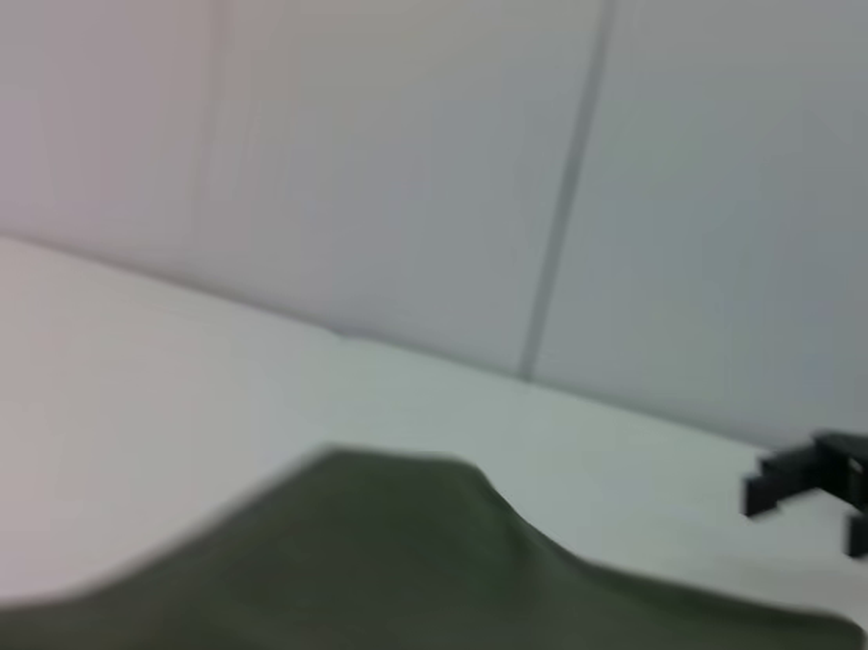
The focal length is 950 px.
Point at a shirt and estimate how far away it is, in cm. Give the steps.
Pixel: (409, 625)
Edge pixels: (54, 600), (745, 600)
Span in pixels = 745 - 54 = 691 px
True span ≈ 31.8 cm
Distance from the camera = focal length · true span / span in pixels = 950 · 31.8 / 691 = 43.7 cm
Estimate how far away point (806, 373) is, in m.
0.790
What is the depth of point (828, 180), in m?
0.759
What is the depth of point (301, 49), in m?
0.893
